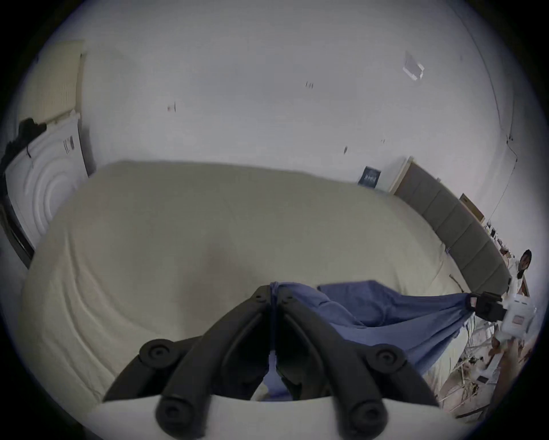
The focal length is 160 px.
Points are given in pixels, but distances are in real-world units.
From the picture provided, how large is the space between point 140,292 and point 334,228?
0.587m

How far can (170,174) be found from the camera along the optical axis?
23.61 inches

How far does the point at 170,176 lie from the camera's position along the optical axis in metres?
0.585

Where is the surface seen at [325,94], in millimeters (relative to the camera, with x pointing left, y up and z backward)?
(-256, 636, -632)

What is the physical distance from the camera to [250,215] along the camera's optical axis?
1.635 ft

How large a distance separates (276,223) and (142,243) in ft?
1.269

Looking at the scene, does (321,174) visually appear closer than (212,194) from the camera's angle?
No

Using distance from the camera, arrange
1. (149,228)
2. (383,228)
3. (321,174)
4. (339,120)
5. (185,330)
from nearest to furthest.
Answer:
(185,330) → (149,228) → (383,228) → (339,120) → (321,174)

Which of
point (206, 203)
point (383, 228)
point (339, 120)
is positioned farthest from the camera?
point (339, 120)

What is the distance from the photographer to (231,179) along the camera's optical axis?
25.83 inches

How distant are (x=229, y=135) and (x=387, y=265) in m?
0.877

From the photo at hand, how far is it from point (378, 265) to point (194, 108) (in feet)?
3.246

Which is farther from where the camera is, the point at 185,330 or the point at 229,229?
the point at 229,229

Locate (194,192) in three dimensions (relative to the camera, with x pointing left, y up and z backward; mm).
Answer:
(286, 99, -527)

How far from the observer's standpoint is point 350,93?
2.057 ft

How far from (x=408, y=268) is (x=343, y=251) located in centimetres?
30.5

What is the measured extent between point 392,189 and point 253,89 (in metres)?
1.211

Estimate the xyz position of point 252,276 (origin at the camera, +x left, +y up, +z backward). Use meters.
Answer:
(0.049, -0.122, -0.342)

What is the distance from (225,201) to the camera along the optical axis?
523mm

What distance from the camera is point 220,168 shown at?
727mm

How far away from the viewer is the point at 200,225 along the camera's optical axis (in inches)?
16.39

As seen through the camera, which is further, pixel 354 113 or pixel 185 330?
pixel 354 113

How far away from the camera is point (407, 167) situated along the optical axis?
92.3 cm
